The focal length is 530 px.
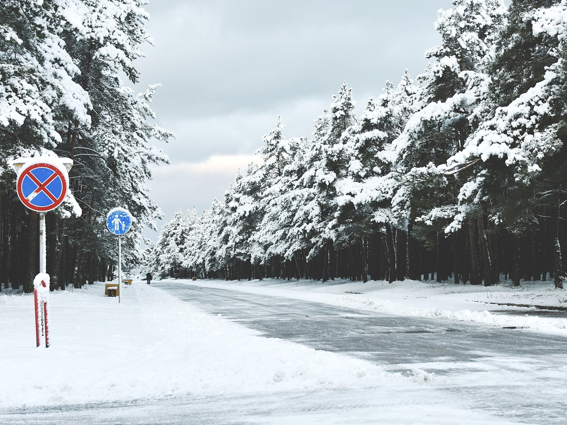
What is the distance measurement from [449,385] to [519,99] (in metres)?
14.7

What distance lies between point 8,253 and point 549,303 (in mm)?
34467

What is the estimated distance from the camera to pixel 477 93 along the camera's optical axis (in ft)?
83.2

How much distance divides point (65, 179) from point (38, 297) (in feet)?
6.35

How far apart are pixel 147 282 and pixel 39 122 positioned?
6450 cm

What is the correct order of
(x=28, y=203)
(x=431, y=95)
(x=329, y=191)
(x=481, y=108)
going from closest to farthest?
(x=28, y=203) → (x=481, y=108) → (x=431, y=95) → (x=329, y=191)

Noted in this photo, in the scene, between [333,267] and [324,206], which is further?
[333,267]

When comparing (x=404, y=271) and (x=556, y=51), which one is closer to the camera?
(x=556, y=51)

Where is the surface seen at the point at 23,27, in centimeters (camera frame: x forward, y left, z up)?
(1577, 770, 550)

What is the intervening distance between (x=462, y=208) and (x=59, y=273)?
2082cm

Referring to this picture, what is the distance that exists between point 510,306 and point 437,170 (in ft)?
19.6

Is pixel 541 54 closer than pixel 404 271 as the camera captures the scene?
Yes

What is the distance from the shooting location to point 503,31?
21374mm

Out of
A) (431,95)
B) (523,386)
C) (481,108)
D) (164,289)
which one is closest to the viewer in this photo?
(523,386)

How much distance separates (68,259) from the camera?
41352mm

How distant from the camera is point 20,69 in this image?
1460cm

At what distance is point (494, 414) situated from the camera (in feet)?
15.4

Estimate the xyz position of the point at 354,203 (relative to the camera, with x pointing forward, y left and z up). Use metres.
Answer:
(32.05, -4.25, 0.57)

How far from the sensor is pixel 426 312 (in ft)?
52.9

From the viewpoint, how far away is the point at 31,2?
15338 millimetres

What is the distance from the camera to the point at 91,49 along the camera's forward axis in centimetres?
2377

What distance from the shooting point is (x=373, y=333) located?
440 inches

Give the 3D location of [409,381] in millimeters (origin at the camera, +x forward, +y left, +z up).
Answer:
(6226, -1472, -1978)
